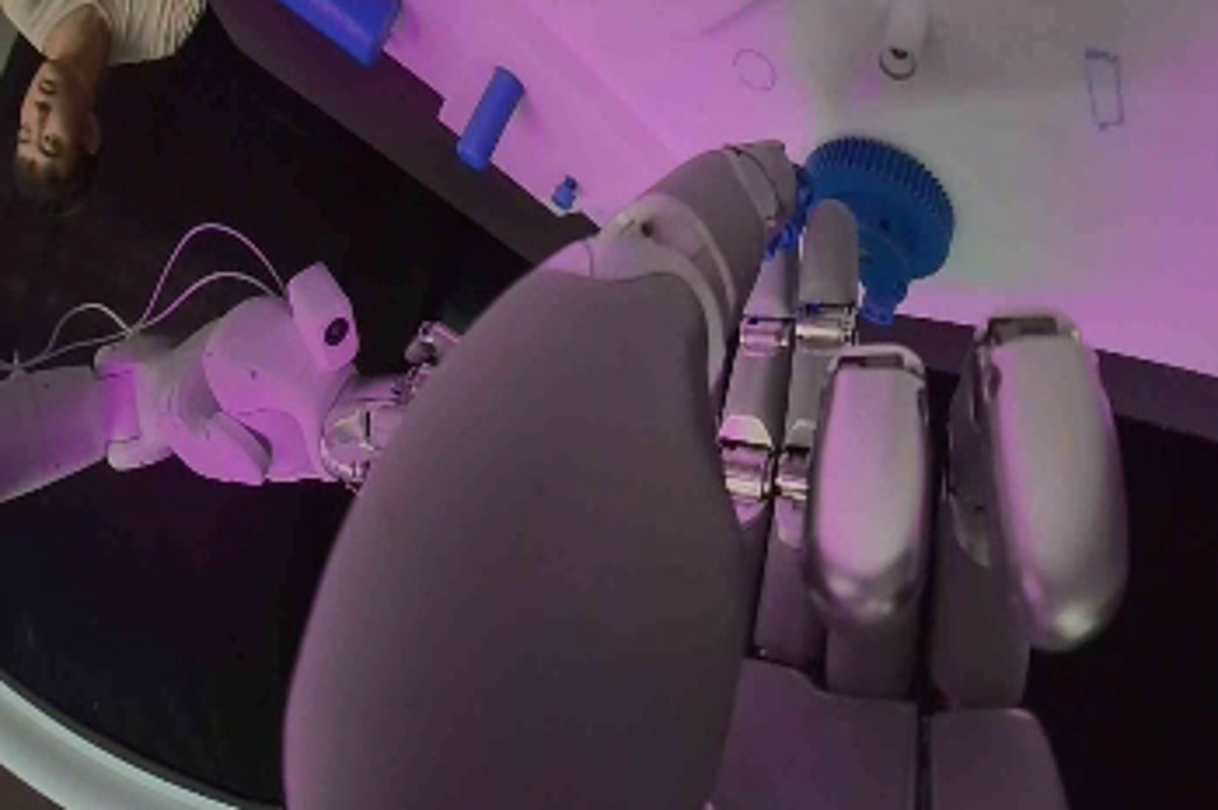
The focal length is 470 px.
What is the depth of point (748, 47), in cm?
13.1
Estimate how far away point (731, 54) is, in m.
0.137
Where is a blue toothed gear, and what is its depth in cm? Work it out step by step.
Location: (902, 214)
Edges: (855, 138), (914, 276)
Size in the image = sqrt((914 - 855)^2 + (276 - 138)^2) = 150 px
True size ≈ 4.6 cm
Depth = focal length * true size / size in the image = 470 * 4.6 / 150 = 14.4 cm
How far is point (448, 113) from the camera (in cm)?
26.5
